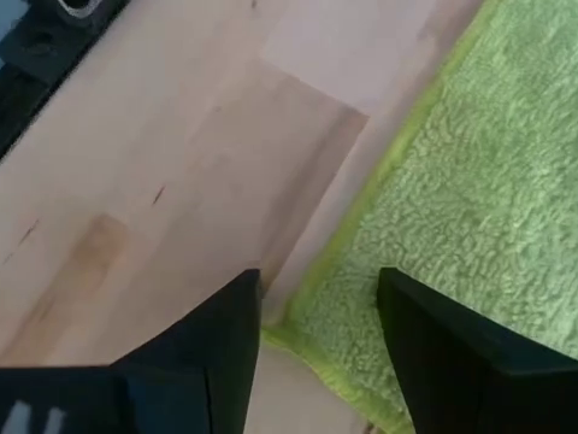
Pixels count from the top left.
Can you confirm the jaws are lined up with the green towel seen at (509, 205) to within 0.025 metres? no
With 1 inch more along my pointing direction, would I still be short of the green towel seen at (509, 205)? no
